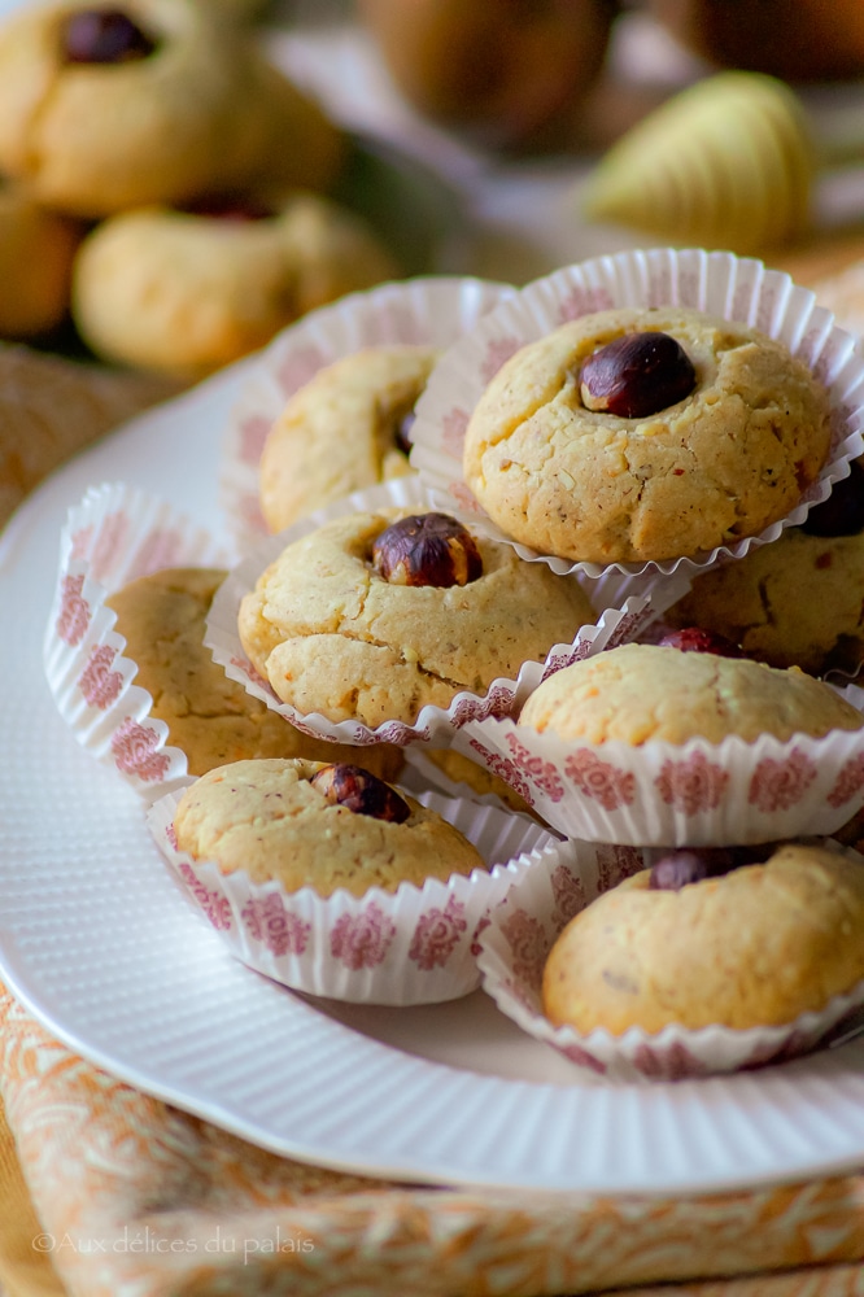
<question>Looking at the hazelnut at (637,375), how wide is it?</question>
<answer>0.6 in</answer>
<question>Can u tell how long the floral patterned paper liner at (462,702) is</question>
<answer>2.4 in</answer>
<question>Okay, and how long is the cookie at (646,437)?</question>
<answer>1.9 in</answer>
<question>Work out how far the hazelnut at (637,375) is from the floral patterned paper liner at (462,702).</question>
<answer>1.9 in</answer>
